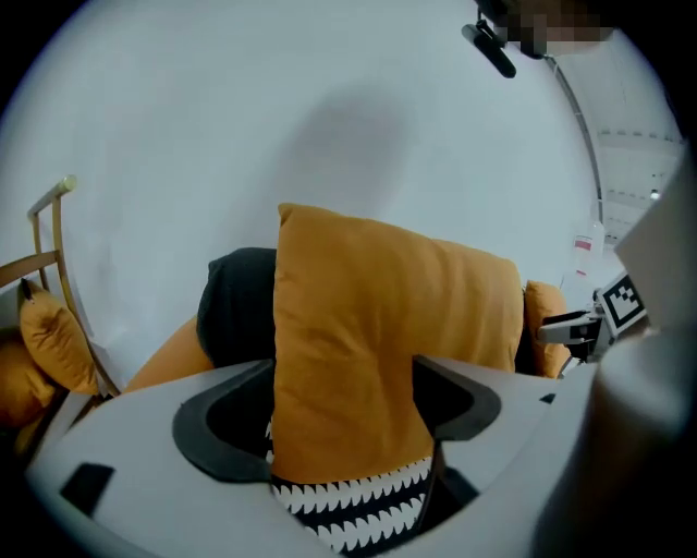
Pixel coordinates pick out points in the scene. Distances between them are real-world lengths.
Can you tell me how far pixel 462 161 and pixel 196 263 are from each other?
65.8 centimetres

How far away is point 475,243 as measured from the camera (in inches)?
15.40

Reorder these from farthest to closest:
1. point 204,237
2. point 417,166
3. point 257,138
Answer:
point 417,166 → point 204,237 → point 257,138

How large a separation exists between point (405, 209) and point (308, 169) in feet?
0.692

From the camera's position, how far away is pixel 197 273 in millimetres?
276

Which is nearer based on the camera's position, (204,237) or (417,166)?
(204,237)

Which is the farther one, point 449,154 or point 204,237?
point 449,154

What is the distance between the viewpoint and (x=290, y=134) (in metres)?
0.236

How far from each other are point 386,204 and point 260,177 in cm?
24.6

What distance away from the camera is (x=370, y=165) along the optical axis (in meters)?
0.282

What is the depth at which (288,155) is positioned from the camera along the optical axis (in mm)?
249

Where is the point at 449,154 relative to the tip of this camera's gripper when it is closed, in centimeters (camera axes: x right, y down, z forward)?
(23.9, -35.8, 19.1)

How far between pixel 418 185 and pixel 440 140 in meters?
0.143

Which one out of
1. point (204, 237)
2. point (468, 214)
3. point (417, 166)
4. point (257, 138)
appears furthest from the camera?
point (468, 214)

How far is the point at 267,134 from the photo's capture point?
227 mm

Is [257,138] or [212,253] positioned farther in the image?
[212,253]

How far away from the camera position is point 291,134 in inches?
9.31

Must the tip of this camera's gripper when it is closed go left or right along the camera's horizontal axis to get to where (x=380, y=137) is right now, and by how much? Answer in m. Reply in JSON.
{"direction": "right", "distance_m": 0.061}

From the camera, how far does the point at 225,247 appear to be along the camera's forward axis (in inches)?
10.88

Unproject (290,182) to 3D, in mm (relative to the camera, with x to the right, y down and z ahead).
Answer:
(-102, -179, 266)

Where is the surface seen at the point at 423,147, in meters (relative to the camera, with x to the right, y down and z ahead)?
(0.170, -0.294, 0.287)

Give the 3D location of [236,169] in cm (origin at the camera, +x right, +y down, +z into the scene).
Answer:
(-20.1, -20.4, 23.6)

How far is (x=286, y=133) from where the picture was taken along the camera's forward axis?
0.234m

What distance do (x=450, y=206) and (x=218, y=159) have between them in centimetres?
50.9

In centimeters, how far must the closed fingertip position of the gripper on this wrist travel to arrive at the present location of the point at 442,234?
37.6

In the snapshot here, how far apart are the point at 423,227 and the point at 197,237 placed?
47.8 cm
